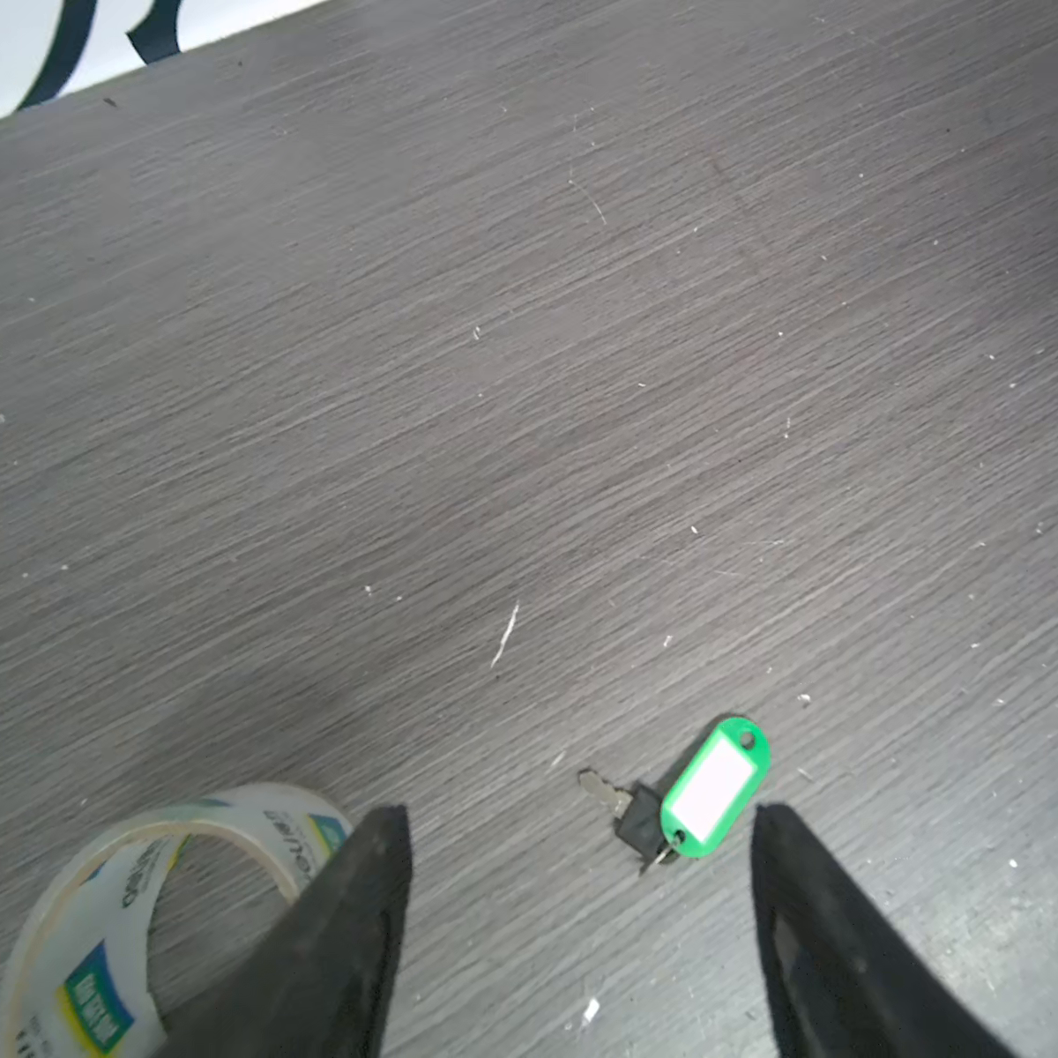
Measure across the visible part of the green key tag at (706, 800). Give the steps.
Actual size ≈ 4.9 cm
Edge pixels: (672, 849), (757, 727)
Apparent size = √((757 - 672)² + (849 - 727)²) = 149 px
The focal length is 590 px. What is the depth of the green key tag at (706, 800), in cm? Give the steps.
Distance from the camera = focal length × actual size / apparent size = 590 × 4.9 / 149 = 19.4 cm
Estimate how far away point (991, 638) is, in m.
0.224
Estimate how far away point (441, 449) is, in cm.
24.6
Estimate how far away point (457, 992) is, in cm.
19.3
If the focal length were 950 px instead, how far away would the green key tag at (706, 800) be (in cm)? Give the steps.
Distance from the camera = focal length × actual size / apparent size = 950 × 4.9 / 149 = 31.2 cm
